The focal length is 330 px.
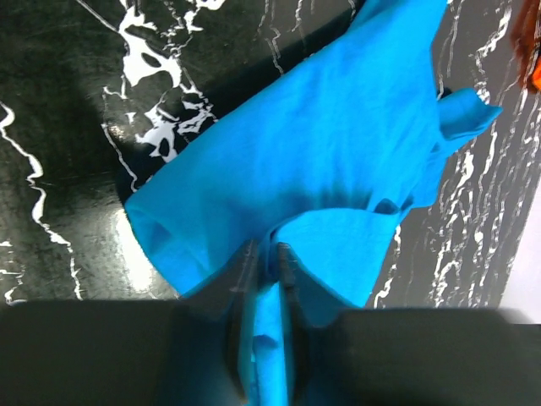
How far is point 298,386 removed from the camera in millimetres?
66

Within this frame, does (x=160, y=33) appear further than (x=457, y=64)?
No

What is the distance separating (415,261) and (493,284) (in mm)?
308

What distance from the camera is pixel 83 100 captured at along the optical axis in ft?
0.485

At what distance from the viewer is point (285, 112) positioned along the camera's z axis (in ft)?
0.568

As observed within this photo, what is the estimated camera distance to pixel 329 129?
19.5 cm

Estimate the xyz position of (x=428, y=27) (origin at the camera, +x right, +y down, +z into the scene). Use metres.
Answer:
(0.110, -0.125, 0.228)

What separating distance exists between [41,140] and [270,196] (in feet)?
0.353

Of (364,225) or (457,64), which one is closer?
(364,225)

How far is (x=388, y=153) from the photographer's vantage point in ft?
0.761

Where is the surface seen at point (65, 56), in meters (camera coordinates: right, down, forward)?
(-0.088, -0.064, 0.140)

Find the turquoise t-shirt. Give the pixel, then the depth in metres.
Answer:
(321,144), 0.193 metres

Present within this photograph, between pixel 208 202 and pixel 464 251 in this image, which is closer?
pixel 208 202

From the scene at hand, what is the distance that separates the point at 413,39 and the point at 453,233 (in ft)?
0.919

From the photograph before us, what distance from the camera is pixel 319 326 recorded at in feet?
0.134

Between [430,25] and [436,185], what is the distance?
6.63 inches

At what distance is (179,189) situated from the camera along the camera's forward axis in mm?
150

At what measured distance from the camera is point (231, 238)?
0.163 metres
